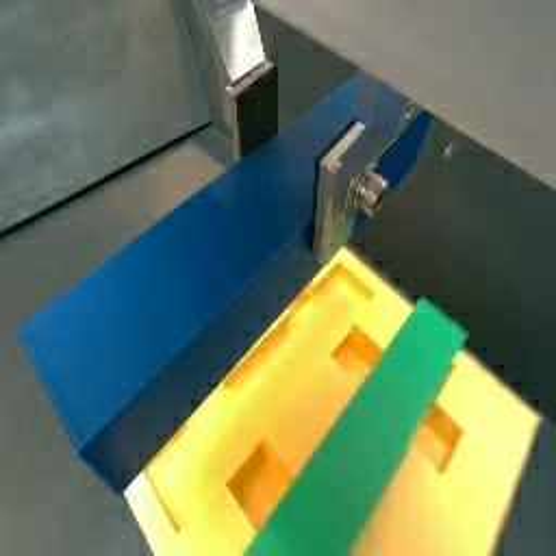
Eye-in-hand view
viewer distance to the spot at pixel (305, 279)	0.141 meters
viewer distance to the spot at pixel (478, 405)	0.243 meters
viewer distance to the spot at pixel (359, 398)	0.210 meters
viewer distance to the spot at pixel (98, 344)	0.093 meters
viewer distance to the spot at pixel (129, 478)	0.104 meters
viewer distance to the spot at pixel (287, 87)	0.404 meters
